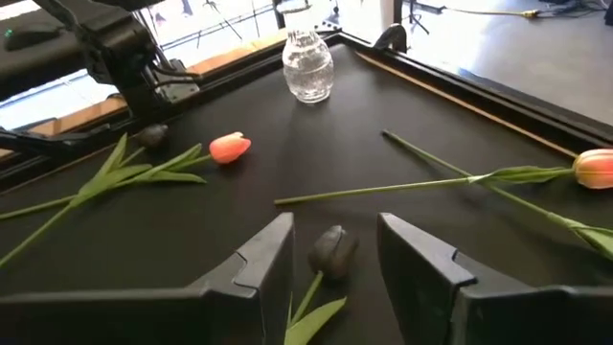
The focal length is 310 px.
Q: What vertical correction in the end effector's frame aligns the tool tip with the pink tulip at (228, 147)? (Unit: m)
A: 0.052 metres down
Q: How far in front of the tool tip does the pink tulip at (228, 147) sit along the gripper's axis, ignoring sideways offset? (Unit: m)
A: approx. 0.284 metres
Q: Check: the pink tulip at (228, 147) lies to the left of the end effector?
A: yes
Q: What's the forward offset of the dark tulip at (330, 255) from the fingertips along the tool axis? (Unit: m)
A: approx. 0.114 metres
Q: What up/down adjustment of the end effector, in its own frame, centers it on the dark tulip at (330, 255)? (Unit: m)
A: 0.093 metres down
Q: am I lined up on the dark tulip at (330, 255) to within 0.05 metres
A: no
